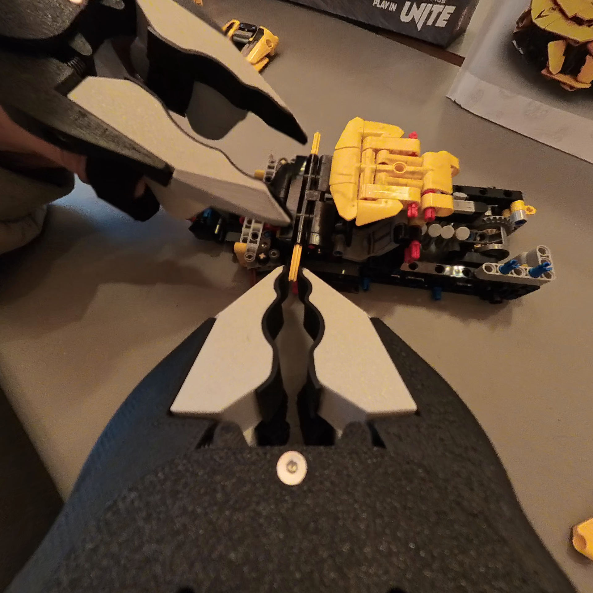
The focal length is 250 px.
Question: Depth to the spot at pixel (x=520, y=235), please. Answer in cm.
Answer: 19.1 centimeters

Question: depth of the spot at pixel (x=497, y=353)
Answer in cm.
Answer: 15.7 centimeters

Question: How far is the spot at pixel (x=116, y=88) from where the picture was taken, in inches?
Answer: 4.0 inches

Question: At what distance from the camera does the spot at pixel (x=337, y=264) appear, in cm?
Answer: 16.4 centimeters

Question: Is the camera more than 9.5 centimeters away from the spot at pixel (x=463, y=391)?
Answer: yes

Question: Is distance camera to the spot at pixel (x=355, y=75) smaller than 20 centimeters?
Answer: no

